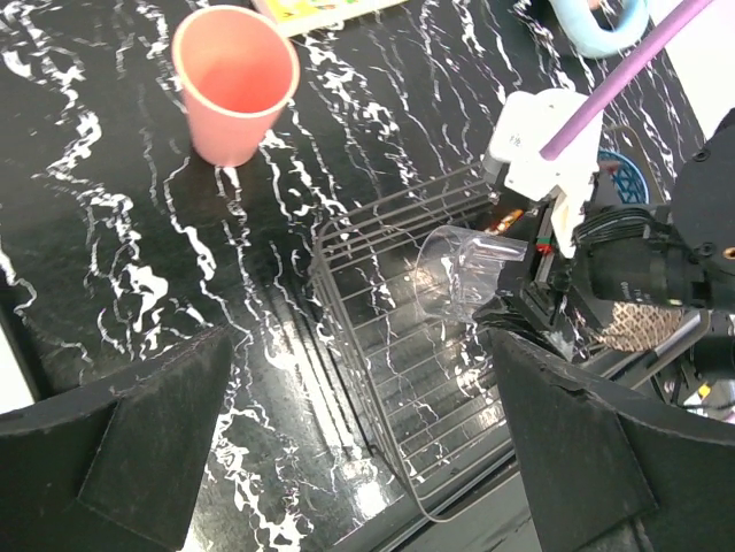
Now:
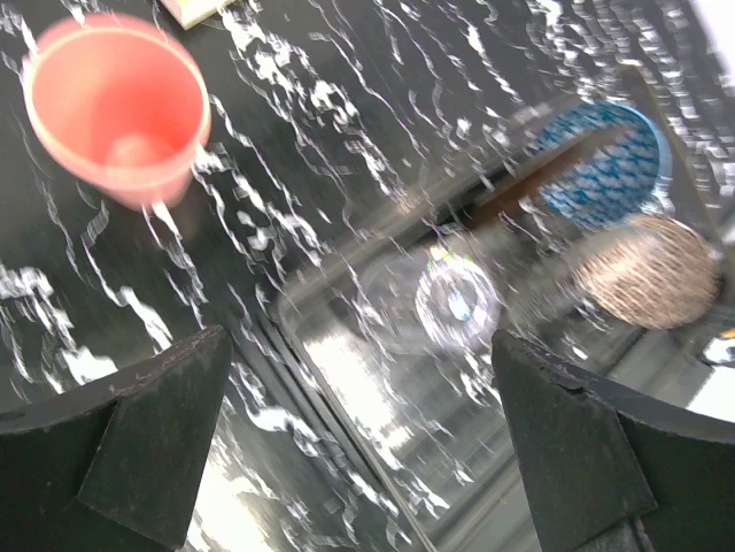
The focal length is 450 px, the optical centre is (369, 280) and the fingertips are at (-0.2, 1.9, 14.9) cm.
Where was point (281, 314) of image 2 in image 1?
[308, 271]
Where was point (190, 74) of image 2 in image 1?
[288, 57]
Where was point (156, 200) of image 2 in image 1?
[228, 160]
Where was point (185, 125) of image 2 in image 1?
[270, 95]
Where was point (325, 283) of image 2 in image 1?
[349, 256]
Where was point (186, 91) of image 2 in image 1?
[282, 69]
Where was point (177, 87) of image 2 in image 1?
[273, 65]
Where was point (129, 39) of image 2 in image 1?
[252, 24]
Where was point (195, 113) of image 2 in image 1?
[284, 86]
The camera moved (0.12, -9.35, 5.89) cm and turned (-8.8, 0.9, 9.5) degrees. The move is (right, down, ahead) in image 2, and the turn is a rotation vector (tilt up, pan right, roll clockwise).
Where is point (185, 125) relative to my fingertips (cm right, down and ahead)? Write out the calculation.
Same point in image 1: (270, 95)
Lens distortion: small
Without the rotation = (270, 95) rotated by (8.8, -0.9, -9.5) degrees = (217, 29)
Parallax in y = 29 - 125 = -96 px
Pixels from centre = 29 - 280 = -251 px
Depth = (focal length × move down - pixels from centre × move ahead) / parallax = (450 × (-9.35) - (-251) × 5.89) / (-96) = (-4207.5 - (-1478.39)) / (-96) = -2729.11 / (-96) = 28.4 cm
Right of the camera = (x - centre x) × depth / focal length = (185 - 369) × 28.4 / 450 = -11.6 cm
Down from the camera = (y - centre y) × depth / focal length = (125 - 280) × 28.4 / 450 = -9.8 cm
Offset = (right, down, depth) - fingertips = (-11.6, -9.8, 28.4) - (-0.2, 1.9, 14.9) = (-11.4, -11.7, 13.5) cm
Between the fingers? no
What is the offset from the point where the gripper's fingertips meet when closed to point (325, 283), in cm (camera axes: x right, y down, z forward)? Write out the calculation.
Same point in image 1: (349, 256)
Lens distortion: small
Without the rotation = (349, 256) rotated by (8.8, -0.9, -9.5) degrees = (332, 190)
Parallax in y = 190 - 283 = -93 px
Pixels from centre = 190 - 280 = -90 px
Depth = (focal length × move down - pixels from centre × move ahead) / parallax = (450 × (-9.35) - (-90) × 5.89) / (-93) = (-4207.5 - (-530.1)) / (-93) = -3677.4 / (-93) = 39.5 cm
Right of the camera = (x - centre x) × depth / focal length = (325 - 369) × 39.5 / 450 = -3.9 cm
Down from the camera = (y - centre y) × depth / focal length = (283 - 280) × 39.5 / 450 = 0.3 cm
Offset = (right, down, depth) - fingertips = (-3.9, 0.3, 39.5) - (-0.2, 1.9, 14.9) = (-3.7, -1.6, 24.6) cm
Between the fingers? no
